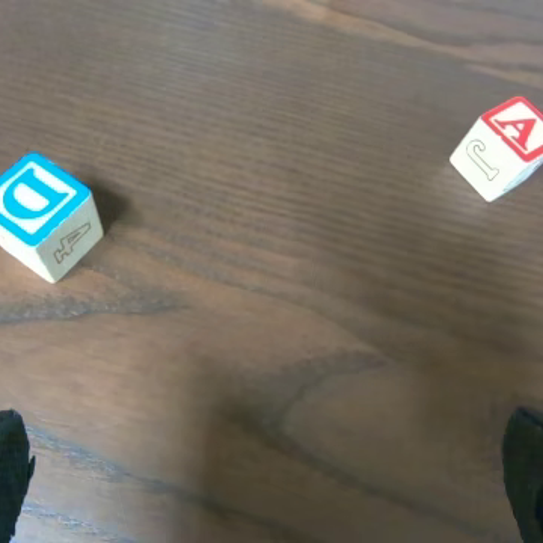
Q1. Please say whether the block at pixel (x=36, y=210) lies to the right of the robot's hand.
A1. No.

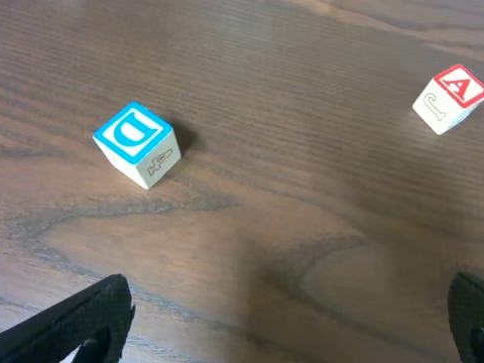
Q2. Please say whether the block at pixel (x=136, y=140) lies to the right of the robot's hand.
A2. No.

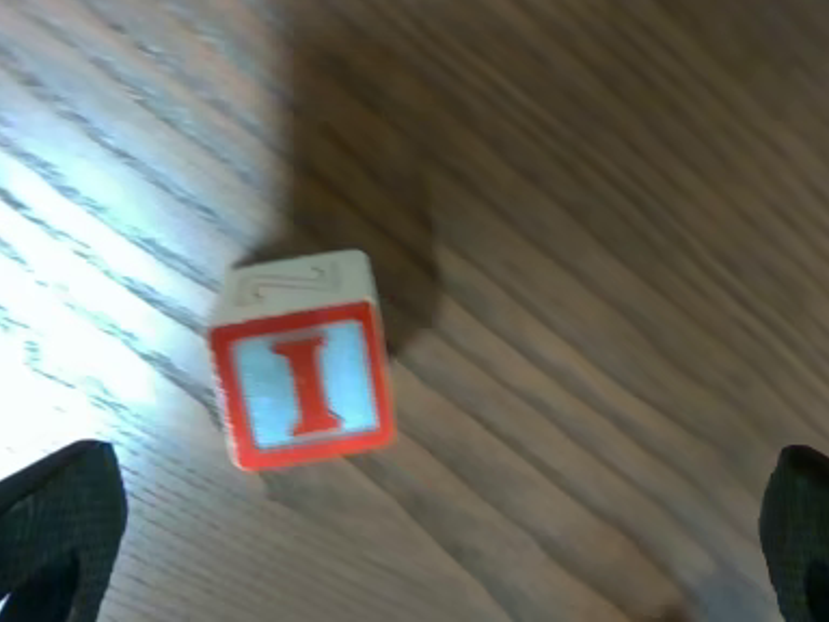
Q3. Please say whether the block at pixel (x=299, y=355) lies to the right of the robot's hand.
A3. No.

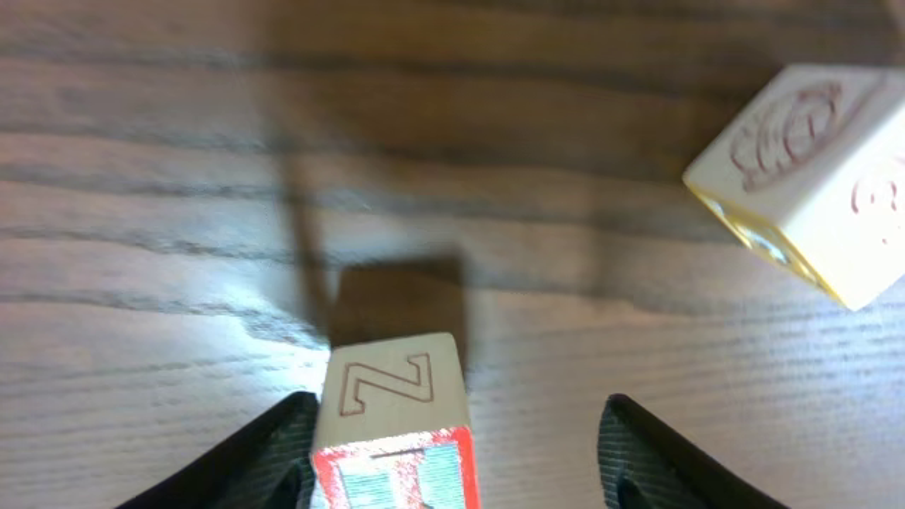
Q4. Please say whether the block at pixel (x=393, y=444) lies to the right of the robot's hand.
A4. No.

